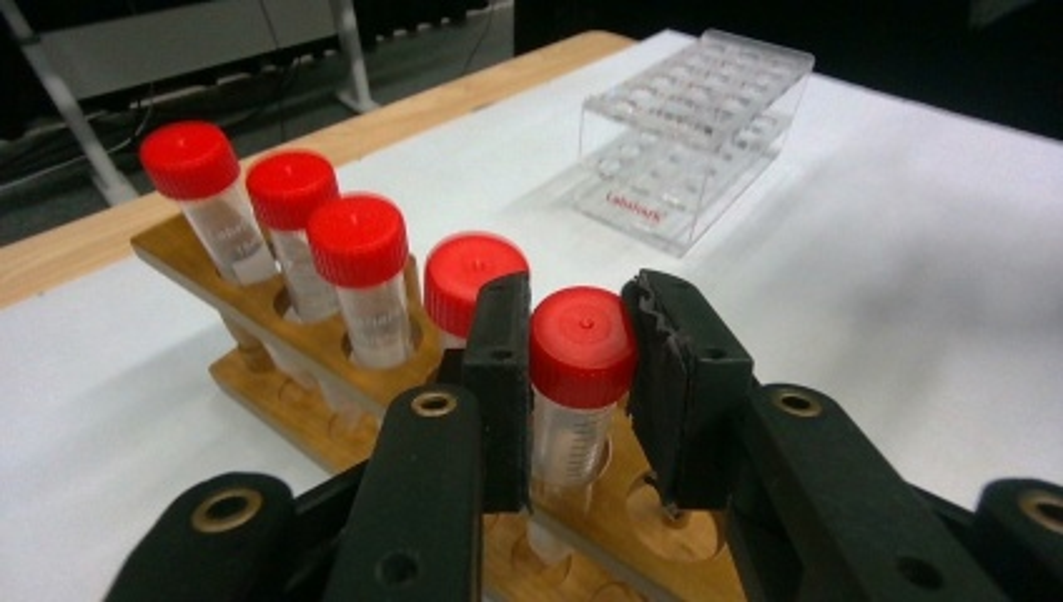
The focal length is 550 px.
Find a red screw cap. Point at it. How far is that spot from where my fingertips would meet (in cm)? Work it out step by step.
Where the fingertips would meet: pixel (577, 338), depth ≈ 11.4 cm
Red screw cap: pixel (357, 227), depth ≈ 11.7 cm
Ahead = object depth - fingertip depth = 11.7 - 11.4 = 0.3 cm
Right of the fingertips ≈ -4.7 cm
Down from the fingertips ≈ -2.4 cm
Straight-line distance = √(ahead² + right² + down²) = √(0.3² + (-4.7)² + (-2.4)²) = 5.3 cm
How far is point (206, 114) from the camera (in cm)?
176.1
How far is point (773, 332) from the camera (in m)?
0.279
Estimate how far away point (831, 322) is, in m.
0.285
